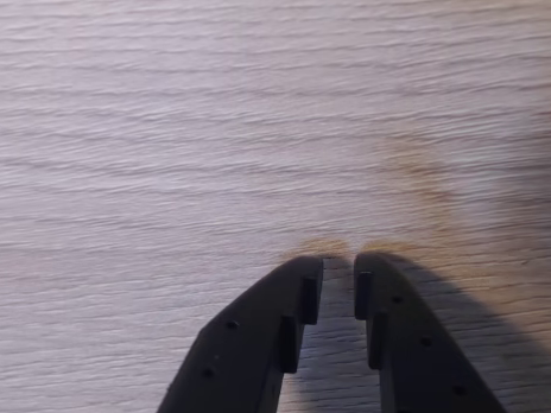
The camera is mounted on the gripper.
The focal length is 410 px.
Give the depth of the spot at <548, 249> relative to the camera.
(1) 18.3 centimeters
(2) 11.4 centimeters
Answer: (2)
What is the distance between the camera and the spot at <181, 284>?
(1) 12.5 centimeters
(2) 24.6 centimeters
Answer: (1)
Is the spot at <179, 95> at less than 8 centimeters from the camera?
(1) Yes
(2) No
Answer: (2)
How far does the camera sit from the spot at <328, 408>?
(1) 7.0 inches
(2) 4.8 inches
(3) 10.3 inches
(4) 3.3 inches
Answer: (2)
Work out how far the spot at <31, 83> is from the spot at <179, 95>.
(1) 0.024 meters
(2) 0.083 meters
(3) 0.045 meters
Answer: (3)
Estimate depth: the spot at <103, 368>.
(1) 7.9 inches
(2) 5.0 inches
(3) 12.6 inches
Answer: (2)
